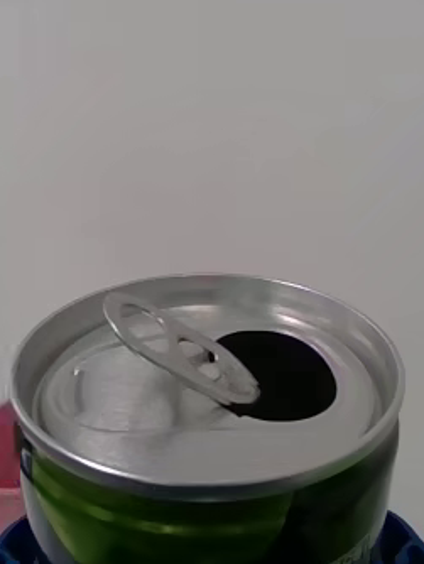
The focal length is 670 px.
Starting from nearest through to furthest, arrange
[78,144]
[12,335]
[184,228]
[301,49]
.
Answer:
[301,49], [184,228], [78,144], [12,335]

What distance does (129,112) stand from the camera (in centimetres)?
49.1

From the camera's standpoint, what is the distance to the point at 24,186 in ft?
2.155

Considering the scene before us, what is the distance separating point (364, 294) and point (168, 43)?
210mm

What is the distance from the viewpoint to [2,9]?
0.592 m

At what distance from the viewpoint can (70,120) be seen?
0.558 m

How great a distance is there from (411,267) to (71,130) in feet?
1.088

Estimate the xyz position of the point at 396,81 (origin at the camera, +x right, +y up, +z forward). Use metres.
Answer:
(0.088, 0.096, 0.321)

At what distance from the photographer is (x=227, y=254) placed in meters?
0.449

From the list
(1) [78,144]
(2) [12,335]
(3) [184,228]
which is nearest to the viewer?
(3) [184,228]

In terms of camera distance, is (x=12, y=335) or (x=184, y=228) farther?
(x=12, y=335)

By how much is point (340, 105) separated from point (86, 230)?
29.9cm

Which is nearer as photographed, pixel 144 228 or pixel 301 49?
pixel 301 49

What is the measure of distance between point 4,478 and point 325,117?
1.147 feet

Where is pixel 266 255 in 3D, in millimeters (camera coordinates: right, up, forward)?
(34, 16, 420)

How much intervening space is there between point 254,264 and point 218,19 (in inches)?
5.93

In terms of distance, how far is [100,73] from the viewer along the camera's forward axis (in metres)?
0.505

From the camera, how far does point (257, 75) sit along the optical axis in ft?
1.269

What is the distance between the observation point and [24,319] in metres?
0.753

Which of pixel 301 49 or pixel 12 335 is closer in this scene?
pixel 301 49

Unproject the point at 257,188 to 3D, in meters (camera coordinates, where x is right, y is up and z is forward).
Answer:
(0.028, 0.058, 0.411)

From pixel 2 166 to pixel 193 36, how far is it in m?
0.336

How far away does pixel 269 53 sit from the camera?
37.6 cm
